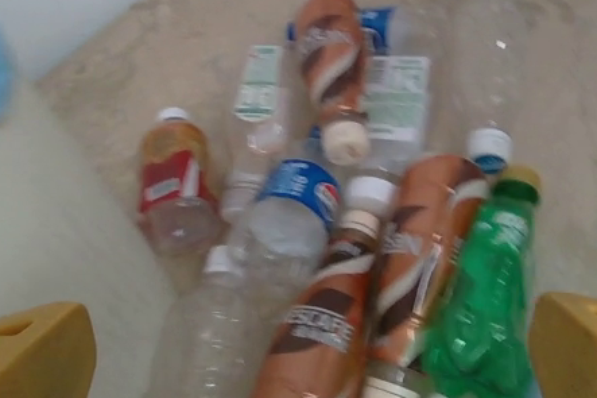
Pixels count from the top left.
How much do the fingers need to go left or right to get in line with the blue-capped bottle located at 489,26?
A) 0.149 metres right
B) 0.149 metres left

A

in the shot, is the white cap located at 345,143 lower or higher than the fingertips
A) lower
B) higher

B

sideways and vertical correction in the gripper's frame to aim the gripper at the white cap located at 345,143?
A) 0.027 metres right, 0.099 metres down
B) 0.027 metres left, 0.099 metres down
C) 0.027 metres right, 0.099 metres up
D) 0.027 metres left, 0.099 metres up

A

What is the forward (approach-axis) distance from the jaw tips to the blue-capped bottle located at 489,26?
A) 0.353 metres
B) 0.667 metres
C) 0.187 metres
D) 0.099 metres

A

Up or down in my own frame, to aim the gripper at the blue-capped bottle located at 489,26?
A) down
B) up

A

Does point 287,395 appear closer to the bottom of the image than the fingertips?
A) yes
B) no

A

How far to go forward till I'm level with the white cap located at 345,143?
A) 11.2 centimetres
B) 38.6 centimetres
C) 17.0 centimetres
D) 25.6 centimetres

D

